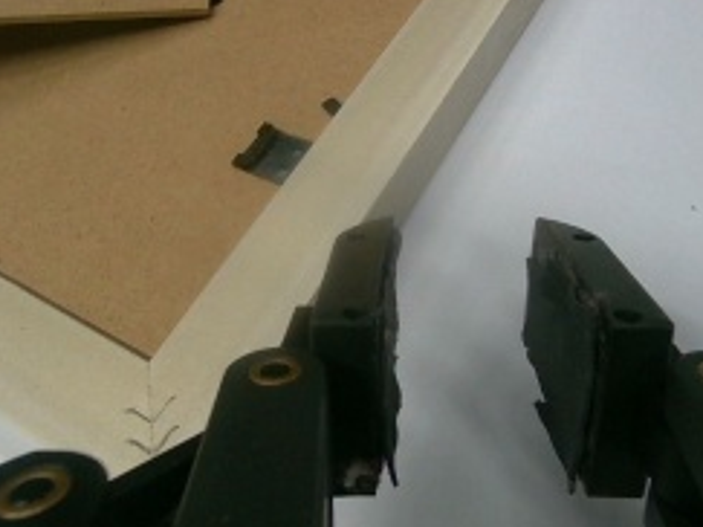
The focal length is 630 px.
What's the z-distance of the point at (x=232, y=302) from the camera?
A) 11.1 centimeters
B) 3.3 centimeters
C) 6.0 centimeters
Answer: A) 11.1 centimeters
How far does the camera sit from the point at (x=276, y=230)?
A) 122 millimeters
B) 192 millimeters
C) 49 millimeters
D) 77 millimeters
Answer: A) 122 millimeters
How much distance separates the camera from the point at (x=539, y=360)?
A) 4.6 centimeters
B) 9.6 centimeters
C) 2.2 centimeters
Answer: B) 9.6 centimeters
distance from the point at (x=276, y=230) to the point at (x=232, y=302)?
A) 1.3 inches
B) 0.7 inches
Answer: B) 0.7 inches
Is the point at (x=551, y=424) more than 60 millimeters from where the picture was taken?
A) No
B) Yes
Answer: B) Yes
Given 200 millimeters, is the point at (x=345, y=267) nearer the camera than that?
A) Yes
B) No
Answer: A) Yes
